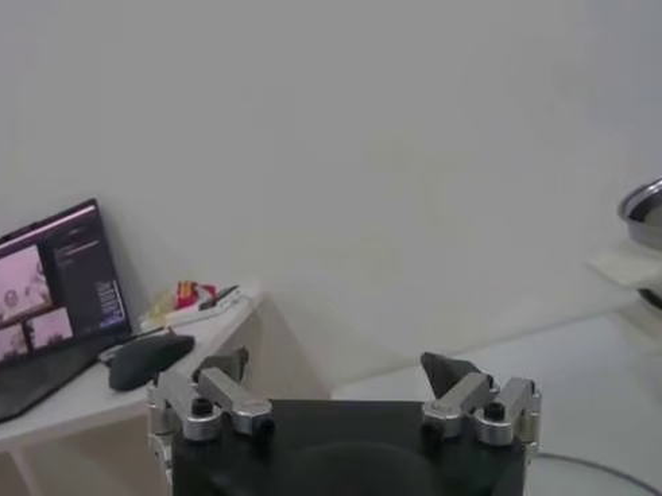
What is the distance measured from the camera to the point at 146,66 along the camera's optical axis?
71.7 centimetres

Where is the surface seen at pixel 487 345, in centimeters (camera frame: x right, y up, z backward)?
(24.8, -15.5, -70.9)

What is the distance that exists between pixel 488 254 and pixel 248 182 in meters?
0.40

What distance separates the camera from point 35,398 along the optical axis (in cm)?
56.7

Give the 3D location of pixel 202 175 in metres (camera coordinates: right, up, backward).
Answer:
(-0.215, 0.121, -0.738)

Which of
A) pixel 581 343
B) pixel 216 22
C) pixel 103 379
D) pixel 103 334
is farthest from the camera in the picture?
pixel 103 334

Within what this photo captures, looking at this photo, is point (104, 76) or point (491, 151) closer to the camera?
point (491, 151)

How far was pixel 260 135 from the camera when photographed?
70.9 cm

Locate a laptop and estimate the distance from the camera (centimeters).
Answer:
(41,290), 79.8 centimeters

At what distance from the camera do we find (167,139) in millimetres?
736

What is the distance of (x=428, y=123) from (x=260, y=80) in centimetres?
26.7

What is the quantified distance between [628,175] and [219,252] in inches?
25.19

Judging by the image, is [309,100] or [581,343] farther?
[309,100]

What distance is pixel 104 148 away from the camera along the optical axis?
0.76 meters

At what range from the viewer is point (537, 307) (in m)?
0.69

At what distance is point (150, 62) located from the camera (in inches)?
28.13

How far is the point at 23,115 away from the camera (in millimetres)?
769

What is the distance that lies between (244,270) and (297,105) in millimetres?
284
